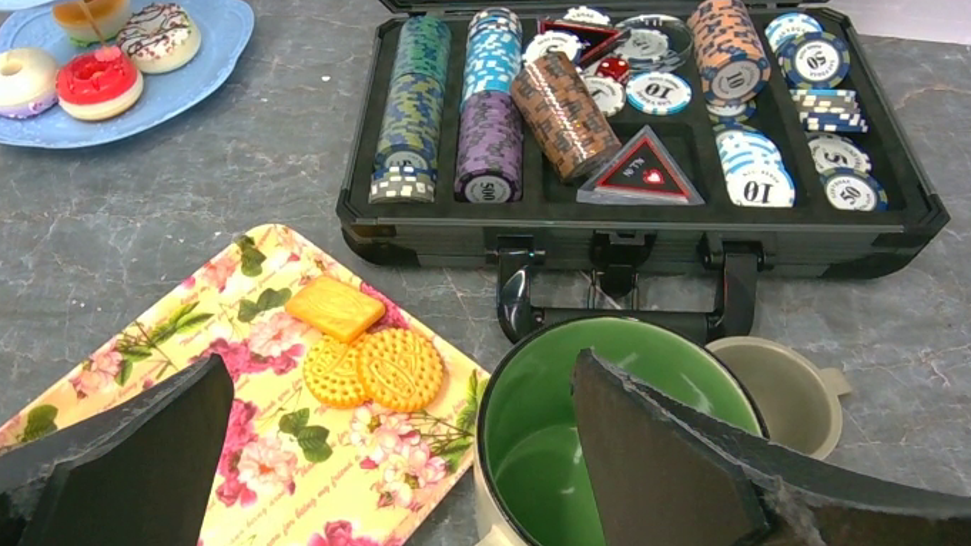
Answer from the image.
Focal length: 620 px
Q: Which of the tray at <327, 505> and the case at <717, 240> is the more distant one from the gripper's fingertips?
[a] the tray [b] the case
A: b
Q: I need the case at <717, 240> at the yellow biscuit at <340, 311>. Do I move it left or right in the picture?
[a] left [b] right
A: a
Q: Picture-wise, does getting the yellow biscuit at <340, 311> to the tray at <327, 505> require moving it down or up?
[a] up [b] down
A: b
